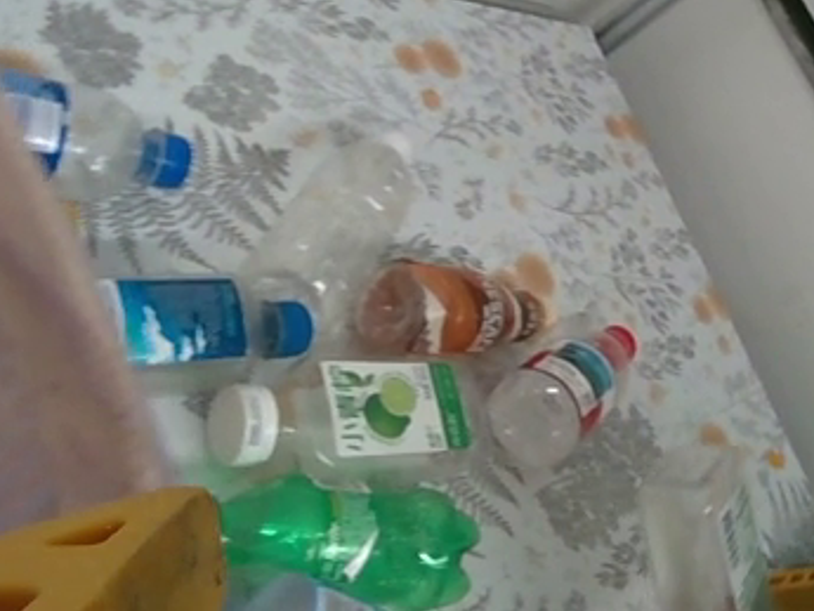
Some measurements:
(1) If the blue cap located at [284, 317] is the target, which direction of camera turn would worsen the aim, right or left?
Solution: Right.
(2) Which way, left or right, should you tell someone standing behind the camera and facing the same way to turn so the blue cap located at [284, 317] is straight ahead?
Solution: Left.
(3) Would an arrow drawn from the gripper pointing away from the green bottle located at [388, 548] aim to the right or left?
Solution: Right.
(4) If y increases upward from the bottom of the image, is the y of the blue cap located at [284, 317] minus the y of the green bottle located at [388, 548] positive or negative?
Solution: Positive.
